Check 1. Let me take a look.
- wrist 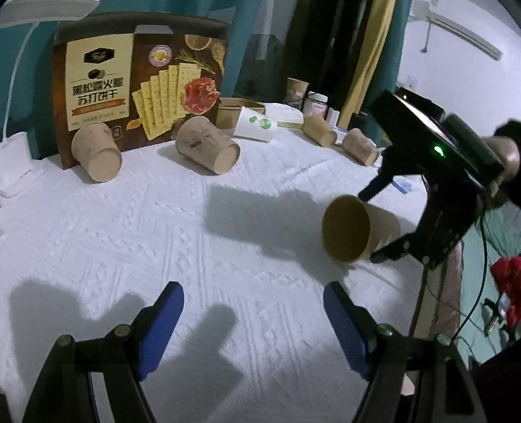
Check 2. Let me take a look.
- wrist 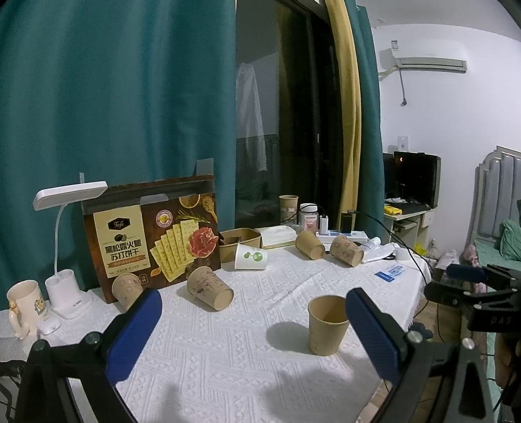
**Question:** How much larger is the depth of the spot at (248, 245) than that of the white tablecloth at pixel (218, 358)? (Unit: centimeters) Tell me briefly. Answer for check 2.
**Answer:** Close to 38.5cm.

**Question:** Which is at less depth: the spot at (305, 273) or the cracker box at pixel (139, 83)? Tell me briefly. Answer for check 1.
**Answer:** Looks like the spot at (305, 273).

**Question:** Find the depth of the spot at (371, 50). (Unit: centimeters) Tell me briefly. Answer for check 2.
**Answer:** 134.9cm.

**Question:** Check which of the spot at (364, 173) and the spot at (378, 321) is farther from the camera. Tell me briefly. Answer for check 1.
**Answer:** The spot at (364, 173) is farther.

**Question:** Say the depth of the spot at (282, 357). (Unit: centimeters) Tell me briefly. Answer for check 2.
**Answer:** It's 31.8cm away.

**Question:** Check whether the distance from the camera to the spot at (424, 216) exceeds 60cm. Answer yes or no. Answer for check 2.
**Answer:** yes

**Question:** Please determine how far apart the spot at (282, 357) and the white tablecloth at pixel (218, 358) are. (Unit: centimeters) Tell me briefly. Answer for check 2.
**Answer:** I'd say 10.9cm.

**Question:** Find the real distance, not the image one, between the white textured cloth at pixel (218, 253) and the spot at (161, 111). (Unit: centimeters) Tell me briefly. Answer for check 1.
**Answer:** Approximately 32.0cm.

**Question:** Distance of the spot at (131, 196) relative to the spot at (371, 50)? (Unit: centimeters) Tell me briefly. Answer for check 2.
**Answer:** approx 203.8cm

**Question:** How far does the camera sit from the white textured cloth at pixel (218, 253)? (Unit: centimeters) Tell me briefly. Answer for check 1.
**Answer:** Maybe 22.5cm.

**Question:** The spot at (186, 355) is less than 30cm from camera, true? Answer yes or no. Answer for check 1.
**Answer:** yes

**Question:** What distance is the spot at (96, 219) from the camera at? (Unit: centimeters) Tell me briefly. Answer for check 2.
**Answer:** About 40.3cm.

